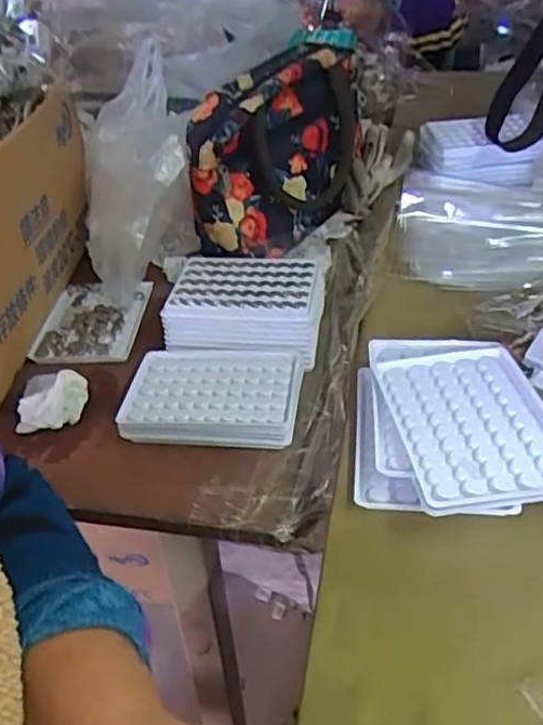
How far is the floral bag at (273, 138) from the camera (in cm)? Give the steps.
Edge pixels: (280, 53), (280, 256)
True span ≈ 20.1 cm
Span in pixels = 256 - 53 = 203 px
Focal length ≈ 670 px
Depth = focal length · true span / span in pixels = 670 · 20.1 / 203 = 66.3 cm
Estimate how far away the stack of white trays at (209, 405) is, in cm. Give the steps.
Edge pixels: (126, 393), (299, 402)
True span ≈ 13.6 cm
Span in pixels = √((299 - 126)² + (402 - 393)²) = 173 px
Depth = focal length · true span / span in pixels = 670 · 13.6 / 173 = 52.7 cm
